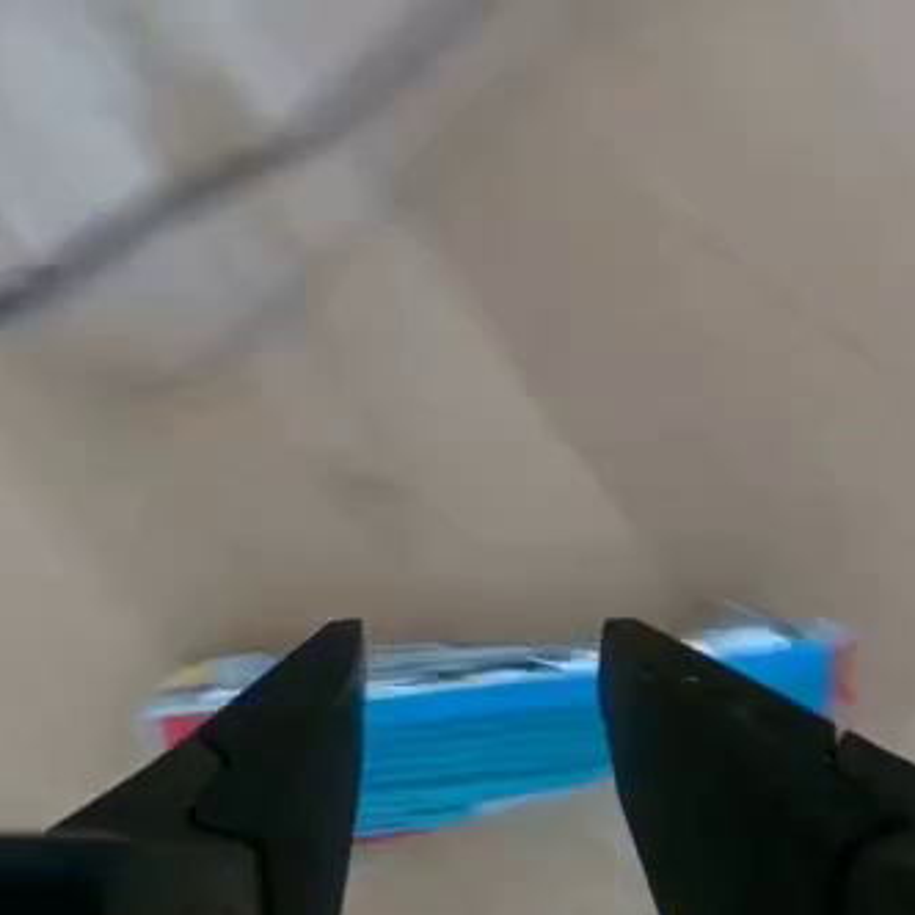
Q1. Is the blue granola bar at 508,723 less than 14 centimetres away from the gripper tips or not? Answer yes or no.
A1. yes

